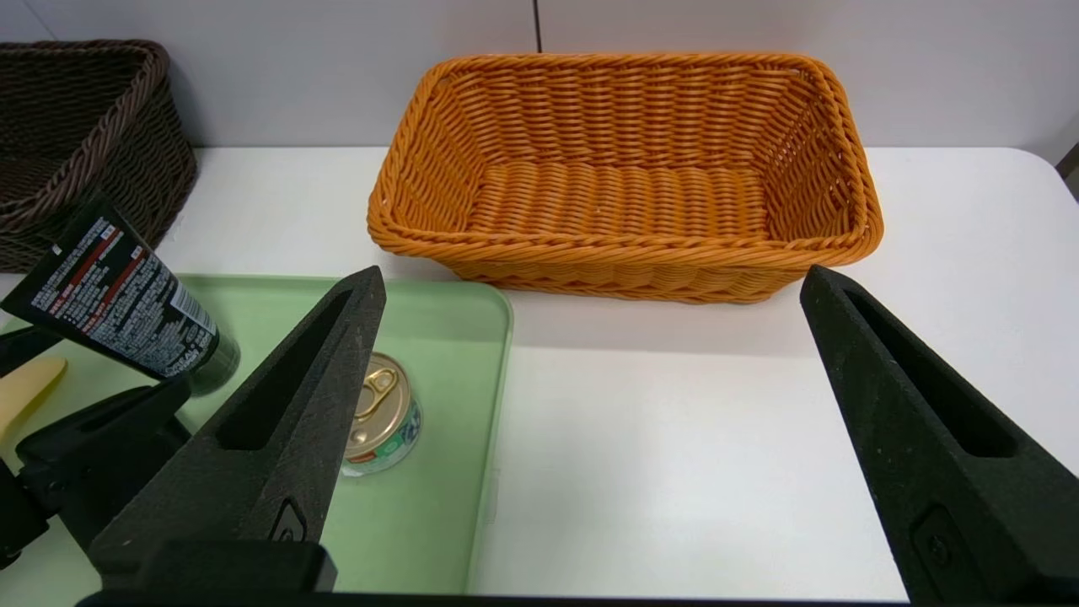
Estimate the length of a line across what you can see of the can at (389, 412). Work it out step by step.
Actual size ≈ 6.3 cm
Edges: (374, 472), (402, 366)
Size in pixels = √((402 − 374)² + (472 − 366)²) = 110 px
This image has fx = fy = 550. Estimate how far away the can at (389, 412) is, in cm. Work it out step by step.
Depth = focal length × actual size / size in pixels = 550 × 6.3 / 110 = 31.5 cm
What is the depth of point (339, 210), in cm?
46.3
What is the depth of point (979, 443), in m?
0.078
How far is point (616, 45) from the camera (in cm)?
40.6
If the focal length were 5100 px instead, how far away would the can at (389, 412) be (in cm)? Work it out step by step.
Depth = focal length × actual size / size in pixels = 5100 × 6.3 / 110 = 292.1 cm
